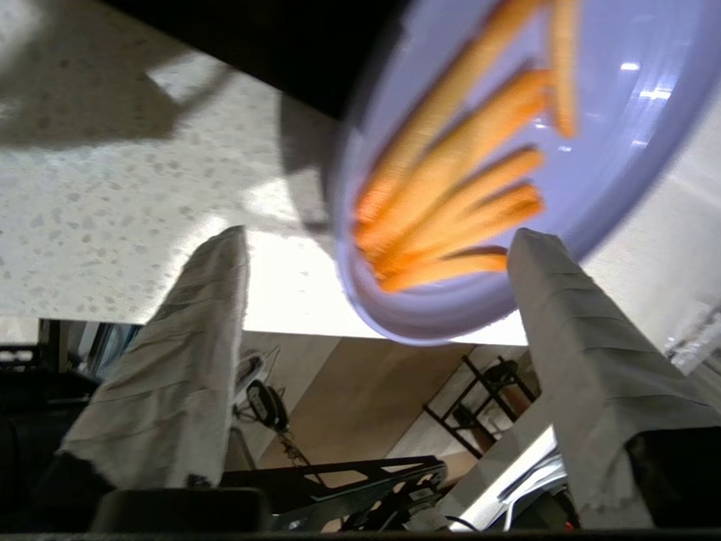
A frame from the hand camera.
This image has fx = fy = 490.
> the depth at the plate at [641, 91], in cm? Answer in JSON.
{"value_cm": 23.1}
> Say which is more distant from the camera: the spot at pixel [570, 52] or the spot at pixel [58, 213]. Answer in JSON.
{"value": "spot at pixel [570, 52]"}
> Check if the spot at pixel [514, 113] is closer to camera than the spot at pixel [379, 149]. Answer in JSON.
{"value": false}
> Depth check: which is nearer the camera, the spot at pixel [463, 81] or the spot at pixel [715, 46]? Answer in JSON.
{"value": "spot at pixel [463, 81]"}
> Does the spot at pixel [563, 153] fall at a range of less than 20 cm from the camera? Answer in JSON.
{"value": false}
